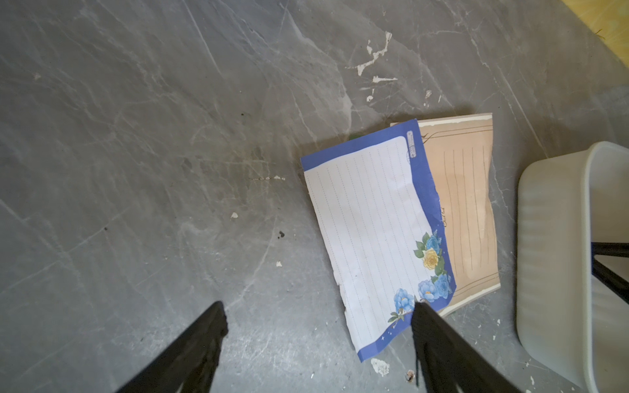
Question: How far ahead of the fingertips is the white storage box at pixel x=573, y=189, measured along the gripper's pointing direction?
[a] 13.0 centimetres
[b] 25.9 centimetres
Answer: a

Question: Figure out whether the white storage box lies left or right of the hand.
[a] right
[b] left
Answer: a

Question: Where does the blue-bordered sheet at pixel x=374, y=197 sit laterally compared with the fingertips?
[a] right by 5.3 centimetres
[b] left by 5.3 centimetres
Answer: a

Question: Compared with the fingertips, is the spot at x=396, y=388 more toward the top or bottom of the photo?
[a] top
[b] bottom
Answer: b

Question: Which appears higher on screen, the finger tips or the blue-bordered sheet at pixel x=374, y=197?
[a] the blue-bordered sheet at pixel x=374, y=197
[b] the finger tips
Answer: a

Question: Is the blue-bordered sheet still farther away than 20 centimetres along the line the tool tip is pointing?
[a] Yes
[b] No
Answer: b

